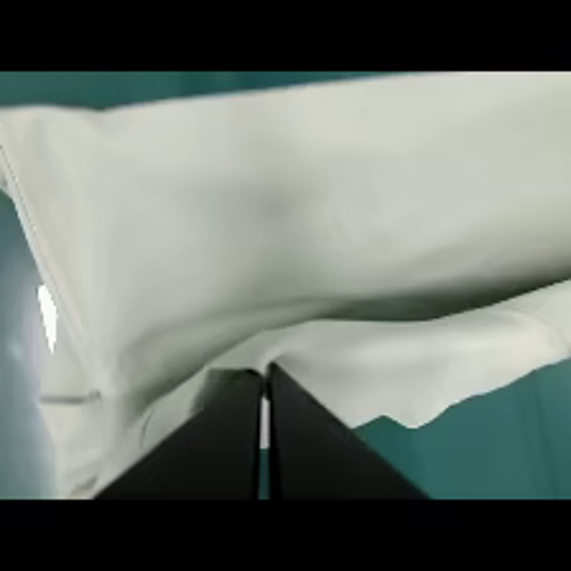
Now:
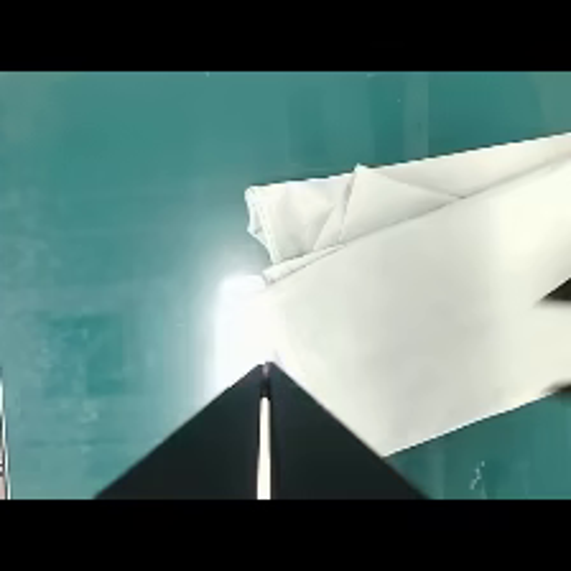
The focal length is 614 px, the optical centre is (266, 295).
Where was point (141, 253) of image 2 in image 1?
out of view
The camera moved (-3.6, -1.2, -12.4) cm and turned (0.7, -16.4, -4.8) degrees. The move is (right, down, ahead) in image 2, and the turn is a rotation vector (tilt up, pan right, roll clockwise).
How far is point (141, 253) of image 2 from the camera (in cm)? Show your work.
In image 1: out of view, so can't triangulate
Estimated depth: about 47.6 cm
